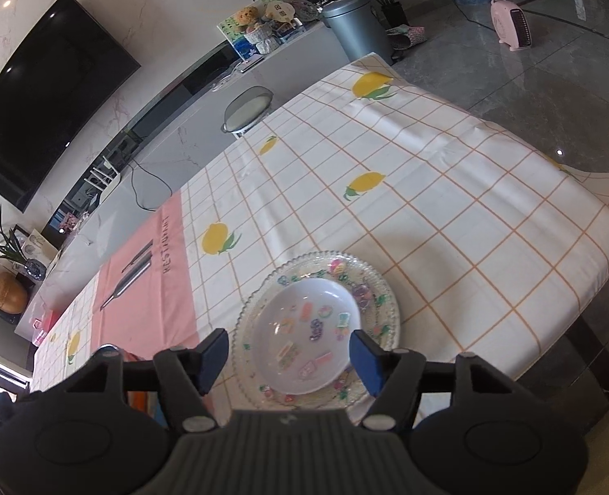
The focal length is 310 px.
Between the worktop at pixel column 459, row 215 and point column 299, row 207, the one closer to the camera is the worktop at pixel column 459, row 215.
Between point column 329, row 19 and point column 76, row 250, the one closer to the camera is point column 329, row 19.
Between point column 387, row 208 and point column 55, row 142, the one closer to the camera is point column 387, row 208.
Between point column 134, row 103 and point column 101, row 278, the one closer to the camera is point column 101, row 278.
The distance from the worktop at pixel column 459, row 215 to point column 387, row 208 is 2.8 inches.
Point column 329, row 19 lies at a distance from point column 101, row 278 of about 54.0 inches.
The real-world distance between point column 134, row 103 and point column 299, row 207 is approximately 61.4 inches.
